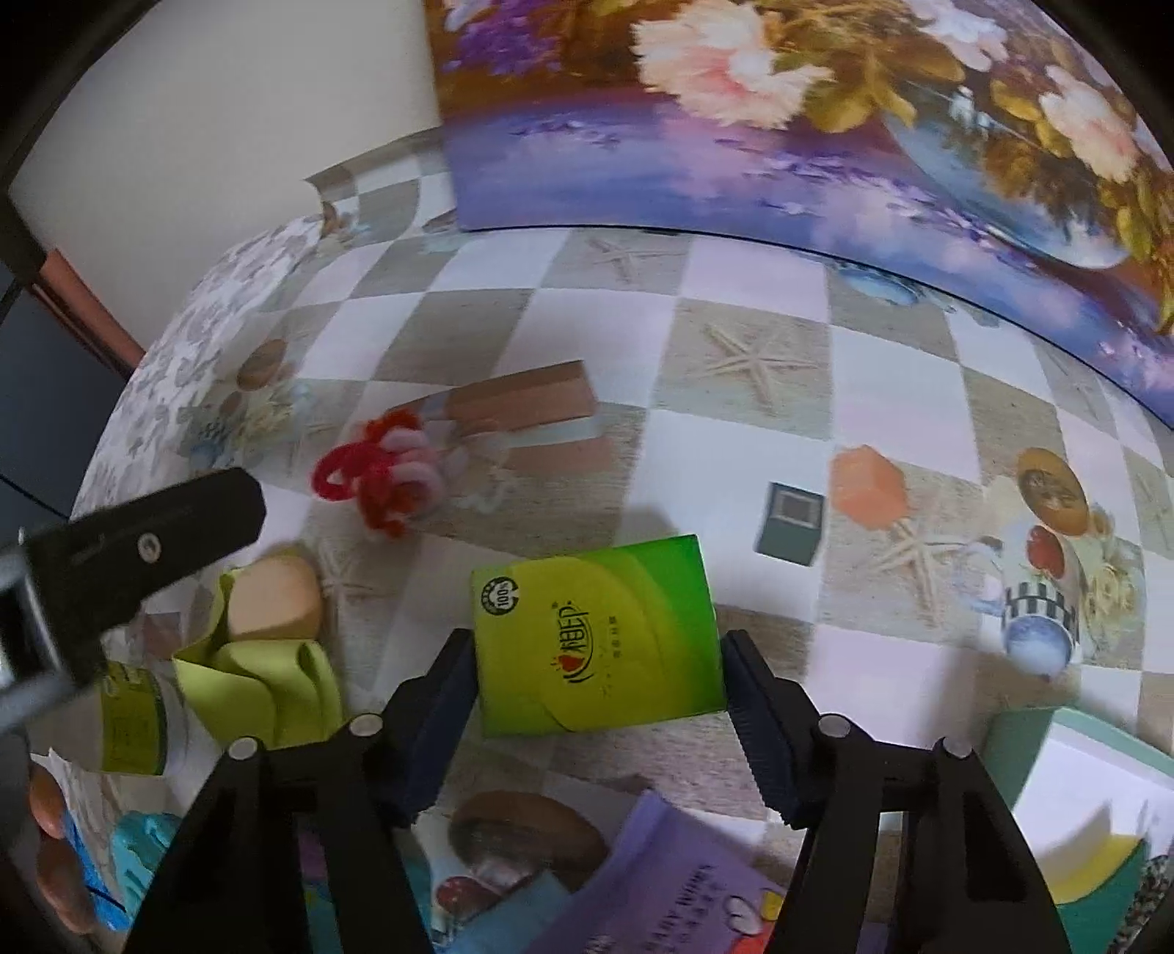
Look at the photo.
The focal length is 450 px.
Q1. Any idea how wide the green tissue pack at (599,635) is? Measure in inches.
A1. ~2.4 inches

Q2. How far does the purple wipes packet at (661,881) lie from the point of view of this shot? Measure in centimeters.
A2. ~8.4 centimeters

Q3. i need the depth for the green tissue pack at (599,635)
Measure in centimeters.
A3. ~10.6 centimeters

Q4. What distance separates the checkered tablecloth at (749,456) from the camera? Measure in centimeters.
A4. ~14.3 centimeters

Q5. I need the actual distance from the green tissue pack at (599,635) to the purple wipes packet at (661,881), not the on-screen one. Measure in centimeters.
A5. ~6.7 centimeters

